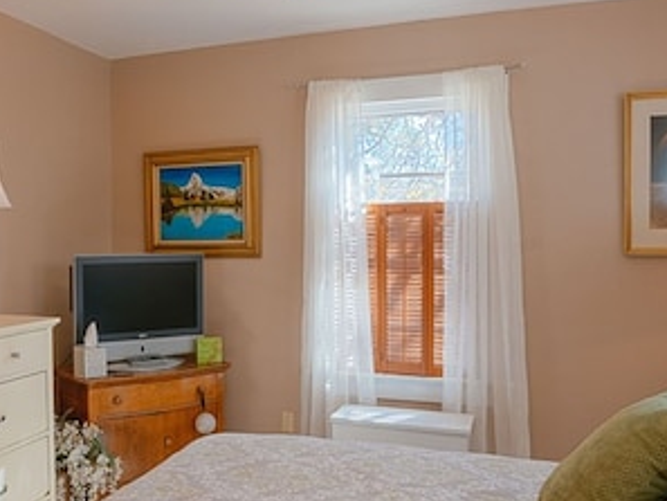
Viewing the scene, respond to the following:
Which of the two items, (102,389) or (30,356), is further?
(102,389)

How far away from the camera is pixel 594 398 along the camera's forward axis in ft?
11.4

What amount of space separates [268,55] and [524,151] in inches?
57.2

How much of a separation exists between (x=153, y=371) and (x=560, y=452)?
205cm

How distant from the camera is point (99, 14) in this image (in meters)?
3.17

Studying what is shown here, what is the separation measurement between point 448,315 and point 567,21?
1.53 meters

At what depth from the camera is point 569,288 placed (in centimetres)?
350

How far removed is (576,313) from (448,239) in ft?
2.26

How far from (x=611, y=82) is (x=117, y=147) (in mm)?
2672

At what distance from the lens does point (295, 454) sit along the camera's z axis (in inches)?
80.4

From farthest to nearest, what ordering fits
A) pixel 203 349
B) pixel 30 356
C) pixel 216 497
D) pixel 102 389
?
pixel 203 349, pixel 102 389, pixel 30 356, pixel 216 497

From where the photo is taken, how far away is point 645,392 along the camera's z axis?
135 inches

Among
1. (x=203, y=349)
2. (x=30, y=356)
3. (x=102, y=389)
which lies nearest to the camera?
(x=30, y=356)

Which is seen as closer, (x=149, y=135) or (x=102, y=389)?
(x=102, y=389)

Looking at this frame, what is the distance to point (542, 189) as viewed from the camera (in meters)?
3.52

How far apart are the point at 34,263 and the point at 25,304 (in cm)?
22

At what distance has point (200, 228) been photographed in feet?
12.6

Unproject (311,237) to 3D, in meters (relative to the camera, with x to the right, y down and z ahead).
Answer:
(-0.14, -0.07, 3.63)

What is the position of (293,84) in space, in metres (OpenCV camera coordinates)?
(-0.25, -0.93, 3.76)

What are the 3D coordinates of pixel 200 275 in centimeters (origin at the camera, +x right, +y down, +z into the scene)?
(-74, 14, 361)

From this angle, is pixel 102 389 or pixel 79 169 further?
pixel 79 169

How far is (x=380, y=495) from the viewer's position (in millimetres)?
1748

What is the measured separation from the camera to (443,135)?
3.60 metres
